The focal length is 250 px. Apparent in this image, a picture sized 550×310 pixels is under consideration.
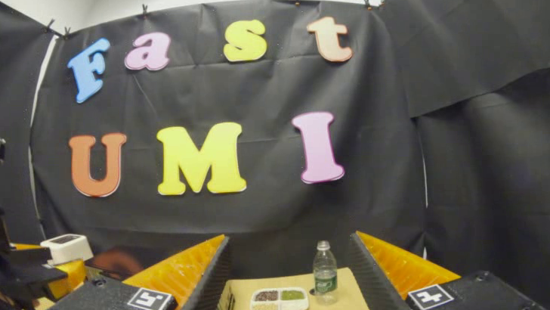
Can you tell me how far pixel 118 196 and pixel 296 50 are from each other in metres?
1.046

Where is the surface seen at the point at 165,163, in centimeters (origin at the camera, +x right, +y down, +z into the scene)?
(-43.3, 4.4, 90.2)

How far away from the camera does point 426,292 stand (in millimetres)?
64

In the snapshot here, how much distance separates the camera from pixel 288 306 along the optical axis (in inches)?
20.73

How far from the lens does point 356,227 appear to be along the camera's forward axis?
2.972ft

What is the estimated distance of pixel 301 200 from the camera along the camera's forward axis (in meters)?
0.911

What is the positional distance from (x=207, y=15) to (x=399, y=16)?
917 mm

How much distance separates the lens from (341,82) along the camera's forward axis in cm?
95.8

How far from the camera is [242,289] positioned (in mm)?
660

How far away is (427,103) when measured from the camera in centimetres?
81.6

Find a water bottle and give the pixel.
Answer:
(325, 273)

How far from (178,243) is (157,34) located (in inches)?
41.88

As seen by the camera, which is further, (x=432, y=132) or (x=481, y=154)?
(x=432, y=132)

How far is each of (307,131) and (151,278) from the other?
889 mm

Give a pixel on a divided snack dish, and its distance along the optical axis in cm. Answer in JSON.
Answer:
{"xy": [278, 302], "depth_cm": 55.2}

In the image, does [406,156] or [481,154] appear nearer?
[481,154]

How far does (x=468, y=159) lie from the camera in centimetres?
63.9

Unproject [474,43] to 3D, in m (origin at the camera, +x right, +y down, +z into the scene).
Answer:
(0.638, -0.391, 0.498)
